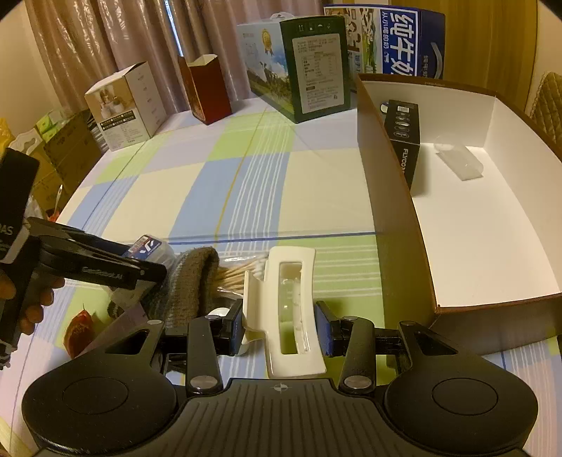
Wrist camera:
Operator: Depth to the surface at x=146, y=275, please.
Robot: ~21.0 centimeters
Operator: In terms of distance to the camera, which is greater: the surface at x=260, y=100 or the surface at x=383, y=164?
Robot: The surface at x=260, y=100
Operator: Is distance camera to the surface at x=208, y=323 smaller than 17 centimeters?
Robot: Yes
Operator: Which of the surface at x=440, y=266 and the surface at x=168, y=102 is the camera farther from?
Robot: The surface at x=168, y=102
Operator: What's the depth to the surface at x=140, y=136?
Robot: ~53.1 centimeters
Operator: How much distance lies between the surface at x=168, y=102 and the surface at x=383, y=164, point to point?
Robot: ~148.6 centimeters
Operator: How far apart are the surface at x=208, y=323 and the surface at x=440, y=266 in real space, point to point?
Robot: ~23.7 centimeters
